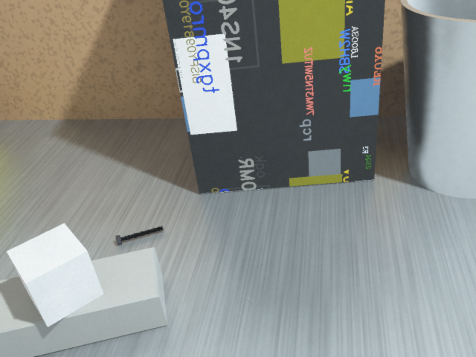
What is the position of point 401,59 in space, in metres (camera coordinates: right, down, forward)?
(0.107, -0.078, 0.310)

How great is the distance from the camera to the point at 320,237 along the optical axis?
238 millimetres

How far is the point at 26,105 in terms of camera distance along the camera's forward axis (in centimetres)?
39.0

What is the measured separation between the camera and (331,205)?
25.8 cm

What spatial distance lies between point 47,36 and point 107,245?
0.612ft

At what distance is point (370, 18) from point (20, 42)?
26.5cm

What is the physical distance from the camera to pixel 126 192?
29.1 centimetres

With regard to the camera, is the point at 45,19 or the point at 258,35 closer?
the point at 258,35

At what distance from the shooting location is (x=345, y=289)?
0.684 feet

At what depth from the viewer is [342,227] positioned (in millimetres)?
242

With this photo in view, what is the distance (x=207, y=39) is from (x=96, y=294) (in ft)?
0.417

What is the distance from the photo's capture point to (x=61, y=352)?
0.647 feet

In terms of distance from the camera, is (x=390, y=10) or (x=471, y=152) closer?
(x=471, y=152)

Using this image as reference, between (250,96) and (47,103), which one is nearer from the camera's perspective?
(250,96)

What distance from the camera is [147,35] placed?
1.099 feet

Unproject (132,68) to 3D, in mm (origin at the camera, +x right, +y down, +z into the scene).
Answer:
(-78, -81, 352)

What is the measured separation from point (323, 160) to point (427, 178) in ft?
0.184

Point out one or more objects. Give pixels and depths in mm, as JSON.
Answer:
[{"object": "block", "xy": [56, 273], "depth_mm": 177}]
